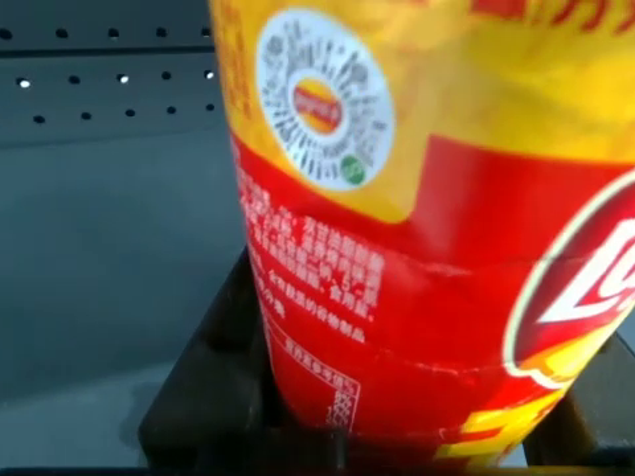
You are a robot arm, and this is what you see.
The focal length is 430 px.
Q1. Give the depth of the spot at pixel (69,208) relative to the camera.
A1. About 22.7 centimetres

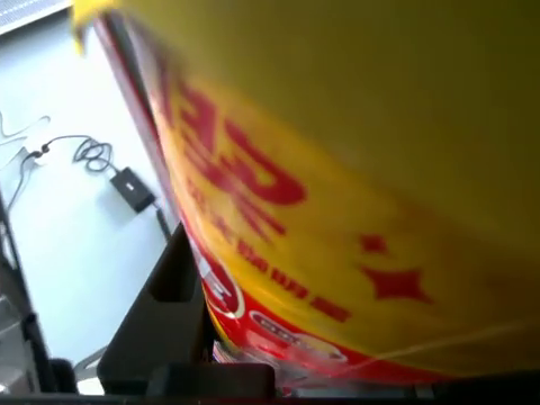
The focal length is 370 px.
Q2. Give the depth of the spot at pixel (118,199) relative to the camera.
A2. About 155.6 centimetres

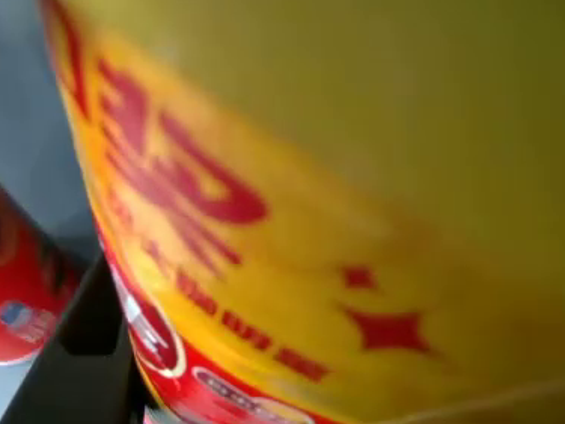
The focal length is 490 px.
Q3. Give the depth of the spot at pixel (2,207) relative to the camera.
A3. About 16.8 centimetres

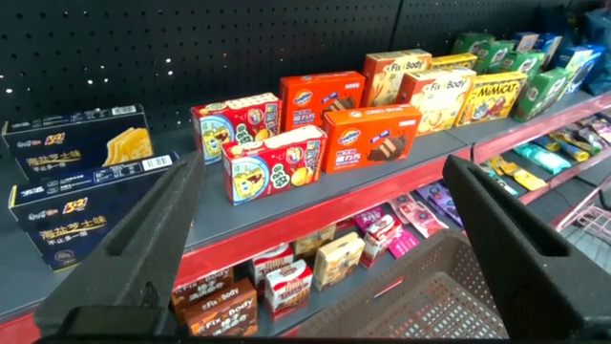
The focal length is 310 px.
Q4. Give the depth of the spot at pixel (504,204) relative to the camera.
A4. About 9.5 centimetres

